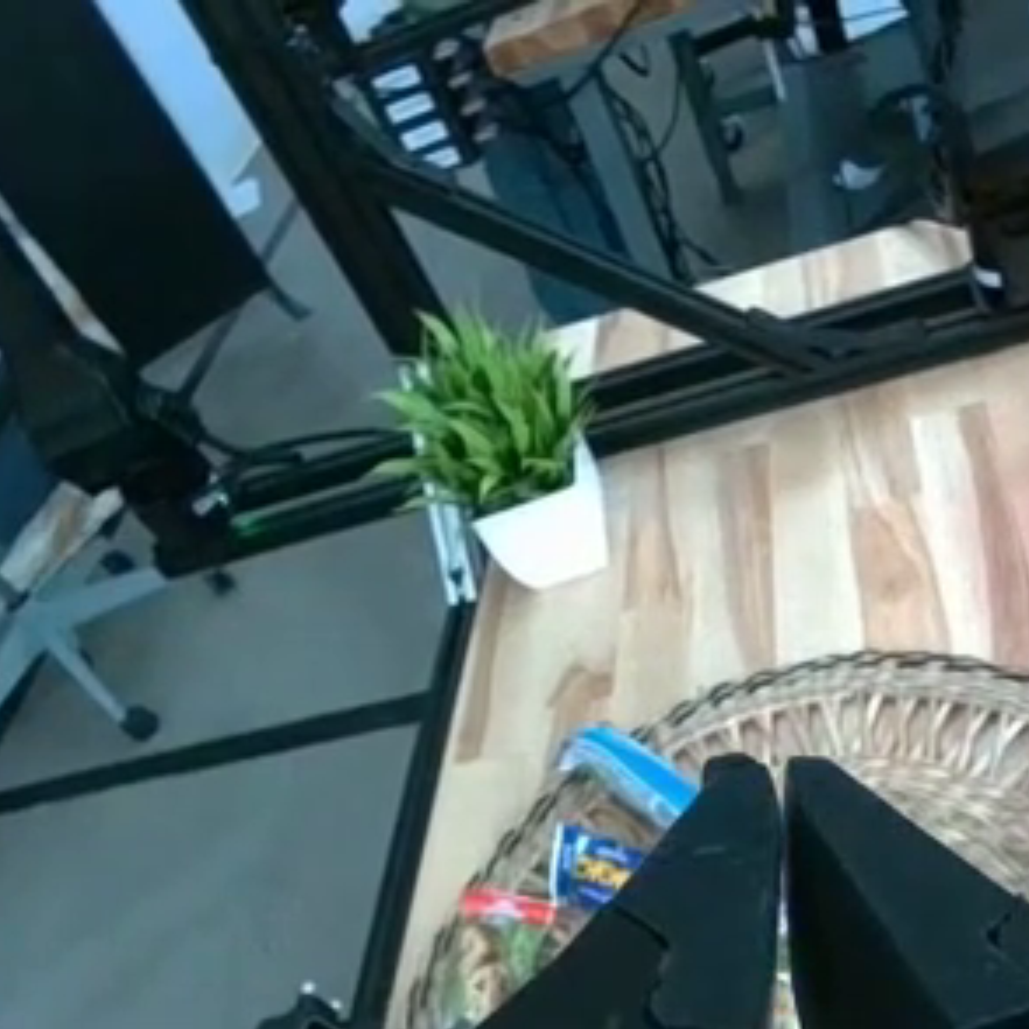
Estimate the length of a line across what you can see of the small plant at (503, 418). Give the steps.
Real size: about 10.7 cm
Endpoints: (382, 400), (579, 430)
Size in the image = sqrt((579 - 382)^2 + (430 - 400)^2) = 199 px
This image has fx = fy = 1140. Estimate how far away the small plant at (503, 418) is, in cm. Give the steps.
Distance = focal length * real size / size in the image = 1140 * 10.7 / 199 = 61.3 cm
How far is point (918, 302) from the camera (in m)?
0.727
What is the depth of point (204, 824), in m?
1.869
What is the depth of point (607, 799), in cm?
54.0
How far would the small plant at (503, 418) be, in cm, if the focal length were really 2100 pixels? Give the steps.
Distance = focal length * real size / size in the image = 2100 * 10.7 / 199 = 112.9 cm
